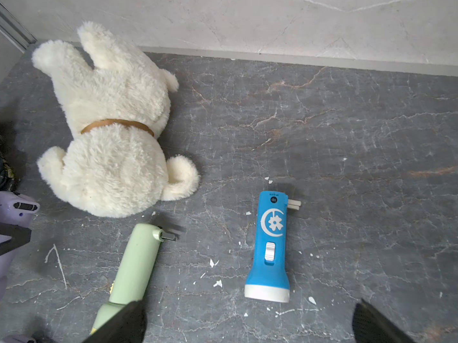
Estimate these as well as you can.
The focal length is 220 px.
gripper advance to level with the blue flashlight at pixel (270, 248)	12.0 centimetres
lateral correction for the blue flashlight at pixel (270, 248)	Right
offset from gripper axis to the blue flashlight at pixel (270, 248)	1.9 centimetres right / 7.1 centimetres down
